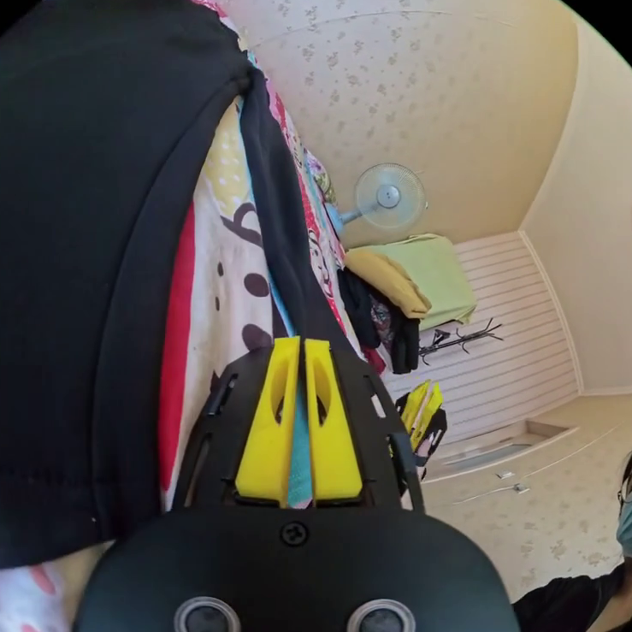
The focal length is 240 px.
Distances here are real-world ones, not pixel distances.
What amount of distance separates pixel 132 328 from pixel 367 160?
86.53 inches

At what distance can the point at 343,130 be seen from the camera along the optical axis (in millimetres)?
1524

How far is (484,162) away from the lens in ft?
5.736

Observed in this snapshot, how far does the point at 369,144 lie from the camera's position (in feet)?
5.431

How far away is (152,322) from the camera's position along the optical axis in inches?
3.45

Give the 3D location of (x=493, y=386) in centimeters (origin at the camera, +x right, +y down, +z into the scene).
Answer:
(216.0, 78.3, 241.2)

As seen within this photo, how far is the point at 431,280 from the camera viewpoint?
259.8 cm

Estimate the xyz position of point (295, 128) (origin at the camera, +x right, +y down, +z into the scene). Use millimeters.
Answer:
(-127, -1335, 1455)

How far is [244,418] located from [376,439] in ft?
0.150

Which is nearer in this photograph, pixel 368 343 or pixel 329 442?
pixel 329 442

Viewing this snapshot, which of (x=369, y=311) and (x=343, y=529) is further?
(x=369, y=311)

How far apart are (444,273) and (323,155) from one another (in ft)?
6.002

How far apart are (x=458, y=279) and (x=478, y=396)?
1401 millimetres

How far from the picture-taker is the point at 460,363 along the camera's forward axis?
8.388ft

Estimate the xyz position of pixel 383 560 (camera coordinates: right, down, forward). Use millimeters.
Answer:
(16, 52, 34)

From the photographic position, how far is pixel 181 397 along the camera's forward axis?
0.094m

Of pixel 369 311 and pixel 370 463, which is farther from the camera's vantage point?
pixel 369 311

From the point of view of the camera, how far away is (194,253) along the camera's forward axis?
0.135 meters

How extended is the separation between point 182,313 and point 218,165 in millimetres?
191

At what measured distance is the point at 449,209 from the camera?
2.361 m

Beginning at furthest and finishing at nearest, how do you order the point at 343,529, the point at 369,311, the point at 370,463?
1. the point at 369,311
2. the point at 370,463
3. the point at 343,529

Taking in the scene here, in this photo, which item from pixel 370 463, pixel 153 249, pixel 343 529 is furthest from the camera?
pixel 153 249

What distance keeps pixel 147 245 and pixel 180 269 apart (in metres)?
0.027
